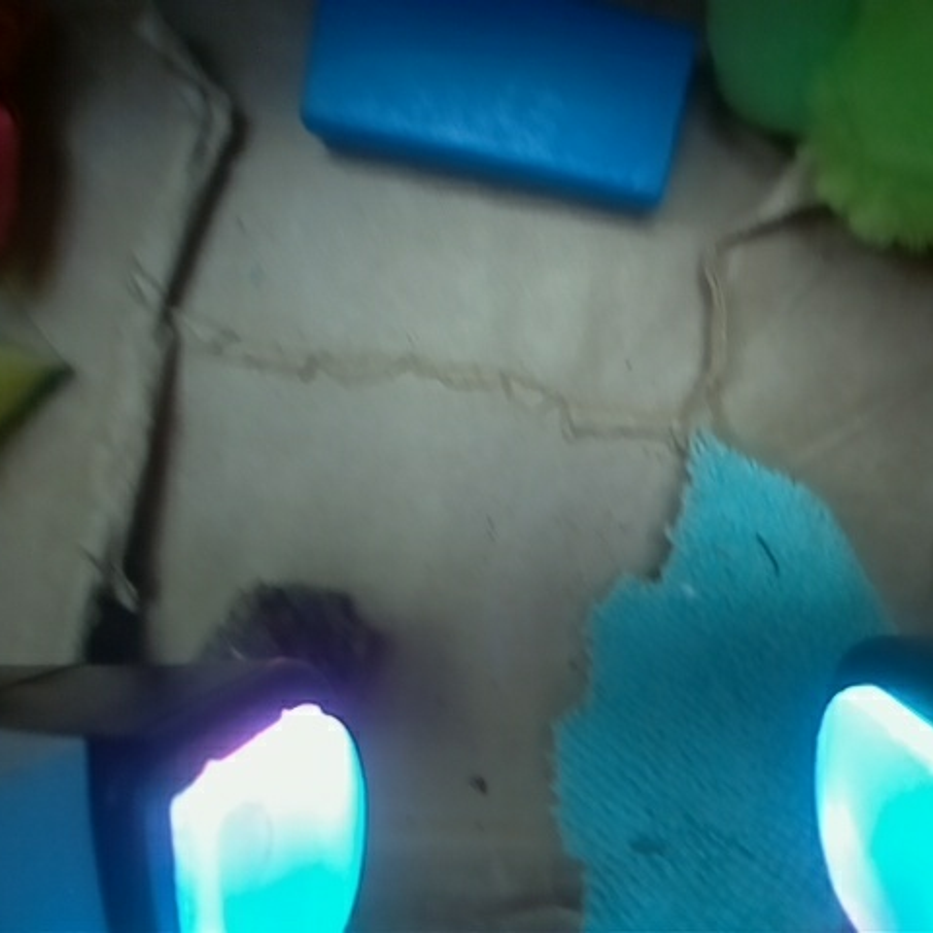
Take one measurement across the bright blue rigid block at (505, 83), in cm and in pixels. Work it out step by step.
Real size ≈ 6.2 cm
Edge pixels: (309, 41), (681, 121)
Size in the image = √((681 - 309)² + (121 - 41)²) = 381 px
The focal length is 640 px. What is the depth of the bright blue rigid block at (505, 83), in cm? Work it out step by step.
Depth = focal length × real size / size in the image = 640 × 6.2 / 381 = 10.4 cm
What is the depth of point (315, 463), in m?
0.121
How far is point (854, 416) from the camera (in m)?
0.127
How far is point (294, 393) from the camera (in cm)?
12.0
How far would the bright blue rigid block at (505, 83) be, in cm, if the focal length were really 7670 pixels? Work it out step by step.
Depth = focal length × real size / size in the image = 7670 × 6.2 / 381 = 124.8 cm
